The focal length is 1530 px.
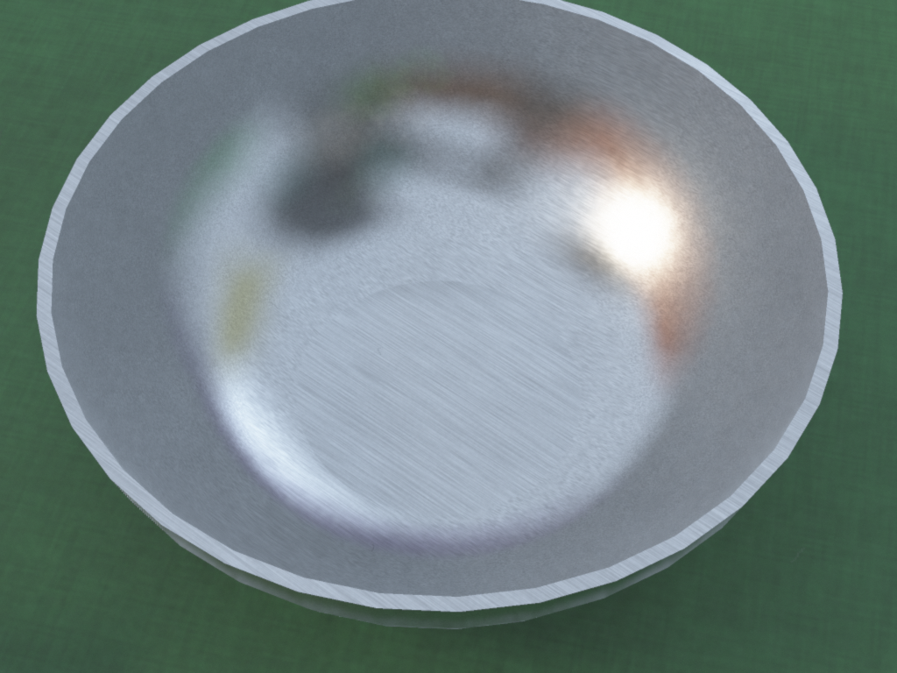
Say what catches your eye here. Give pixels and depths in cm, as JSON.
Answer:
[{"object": "bowl", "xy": [439, 305], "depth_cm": 38.6}]

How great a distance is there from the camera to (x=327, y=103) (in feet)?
1.271

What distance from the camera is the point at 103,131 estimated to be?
0.347 m

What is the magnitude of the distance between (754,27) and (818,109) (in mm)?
37

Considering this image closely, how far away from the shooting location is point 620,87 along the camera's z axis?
378 millimetres

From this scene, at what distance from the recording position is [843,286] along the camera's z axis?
396 millimetres

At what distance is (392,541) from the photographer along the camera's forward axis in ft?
1.128

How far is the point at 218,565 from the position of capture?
29.0cm

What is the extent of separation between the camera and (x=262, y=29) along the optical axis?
0.370 m

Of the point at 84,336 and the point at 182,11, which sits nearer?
the point at 84,336

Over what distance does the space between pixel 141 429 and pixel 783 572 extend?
0.483 feet

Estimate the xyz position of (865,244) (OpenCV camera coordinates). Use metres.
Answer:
(0.110, -0.024, 0.405)

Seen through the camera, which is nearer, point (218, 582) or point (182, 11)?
point (218, 582)

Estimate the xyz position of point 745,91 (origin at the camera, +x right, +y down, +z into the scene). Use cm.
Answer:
(8.5, -7.0, 43.9)

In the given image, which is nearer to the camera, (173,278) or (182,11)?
(173,278)

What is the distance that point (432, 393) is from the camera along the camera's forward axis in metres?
0.370

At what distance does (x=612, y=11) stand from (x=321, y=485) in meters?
0.186

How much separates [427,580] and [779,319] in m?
0.097
